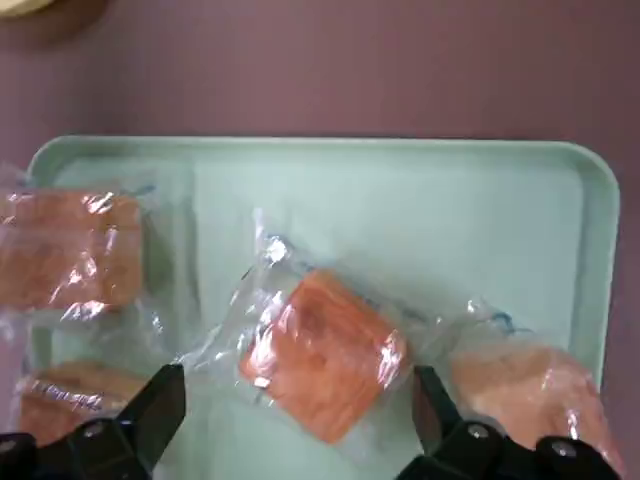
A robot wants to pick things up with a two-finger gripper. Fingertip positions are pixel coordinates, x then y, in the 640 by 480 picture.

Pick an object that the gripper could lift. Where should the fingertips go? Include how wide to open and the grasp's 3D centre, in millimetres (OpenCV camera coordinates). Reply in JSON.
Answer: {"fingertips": [[278, 292], [367, 412]], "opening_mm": 90, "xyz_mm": [1, 65, 235]}

